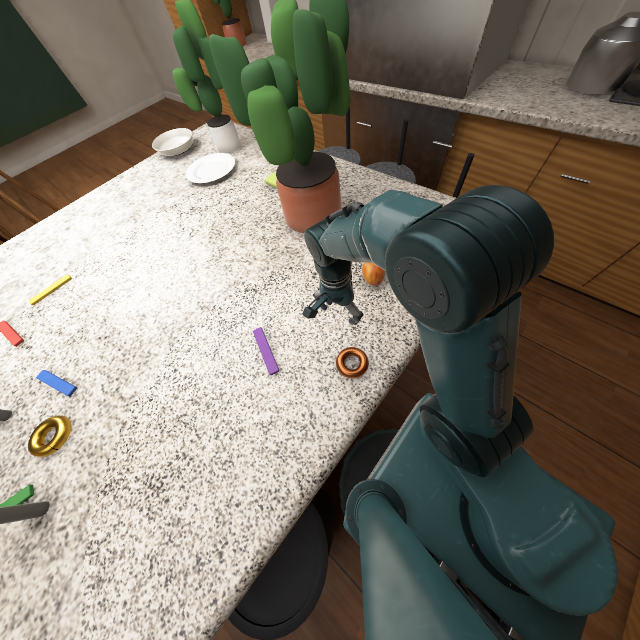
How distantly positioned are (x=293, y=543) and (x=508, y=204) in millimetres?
1172

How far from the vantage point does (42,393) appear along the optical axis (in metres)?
0.772

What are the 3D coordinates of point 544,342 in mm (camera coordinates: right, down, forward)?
(1445, 145, 1610)

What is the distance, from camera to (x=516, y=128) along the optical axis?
1315mm

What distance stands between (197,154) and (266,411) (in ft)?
4.816

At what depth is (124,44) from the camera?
3830 millimetres

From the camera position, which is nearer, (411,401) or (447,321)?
(447,321)

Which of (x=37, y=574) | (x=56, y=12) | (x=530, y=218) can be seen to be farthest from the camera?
(x=56, y=12)

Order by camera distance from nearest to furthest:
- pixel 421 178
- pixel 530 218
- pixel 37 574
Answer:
pixel 530 218 < pixel 37 574 < pixel 421 178

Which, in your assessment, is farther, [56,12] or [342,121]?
[56,12]

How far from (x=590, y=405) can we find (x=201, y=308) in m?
2.077

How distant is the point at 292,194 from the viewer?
848 mm

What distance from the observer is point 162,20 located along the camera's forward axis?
3336mm

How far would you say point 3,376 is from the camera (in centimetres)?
82.0

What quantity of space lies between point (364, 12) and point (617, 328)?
2.395 m

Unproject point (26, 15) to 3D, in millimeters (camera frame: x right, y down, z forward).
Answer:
(-3658, -3795, 3117)

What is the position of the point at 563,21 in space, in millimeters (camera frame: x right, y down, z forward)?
(1251, -1533, 1285)

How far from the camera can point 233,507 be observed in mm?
570

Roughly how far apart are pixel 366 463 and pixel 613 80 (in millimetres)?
2106

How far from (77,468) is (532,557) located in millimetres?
953

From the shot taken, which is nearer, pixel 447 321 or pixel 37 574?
pixel 447 321

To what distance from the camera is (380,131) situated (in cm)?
174.1

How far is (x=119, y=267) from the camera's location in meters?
1.011
